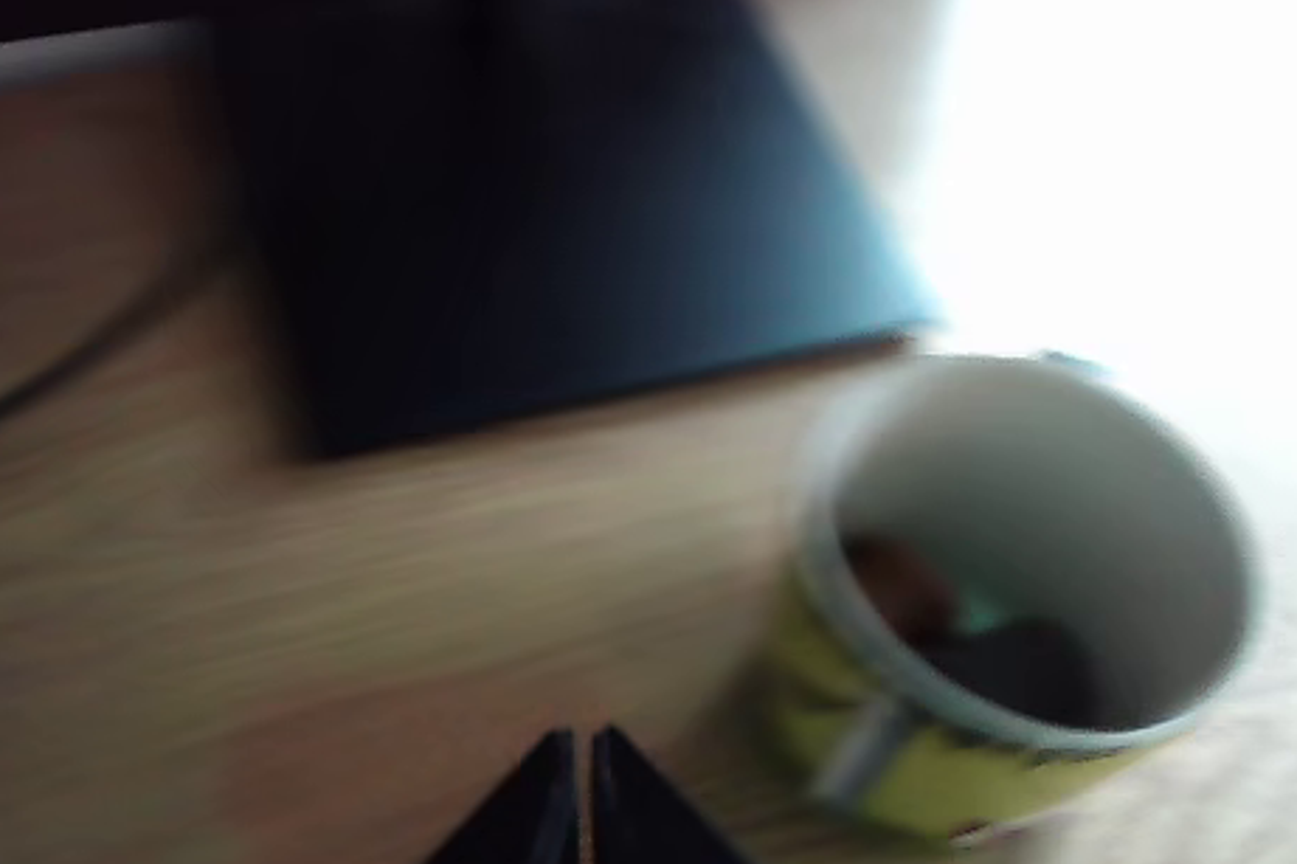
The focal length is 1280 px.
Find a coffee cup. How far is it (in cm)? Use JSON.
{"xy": [1017, 598], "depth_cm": 31.6}
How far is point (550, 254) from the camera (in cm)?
40.4
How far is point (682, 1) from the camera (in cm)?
49.3
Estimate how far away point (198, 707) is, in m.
0.307
